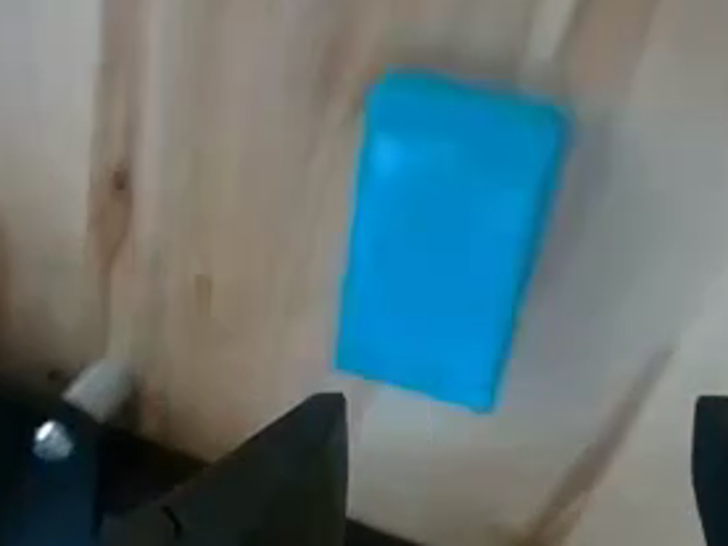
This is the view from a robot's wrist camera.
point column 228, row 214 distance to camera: 19.5 cm
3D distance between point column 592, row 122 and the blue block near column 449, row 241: 3.5 cm
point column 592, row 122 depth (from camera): 16.0 cm
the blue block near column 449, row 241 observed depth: 16.5 cm
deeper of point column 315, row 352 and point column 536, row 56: point column 315, row 352
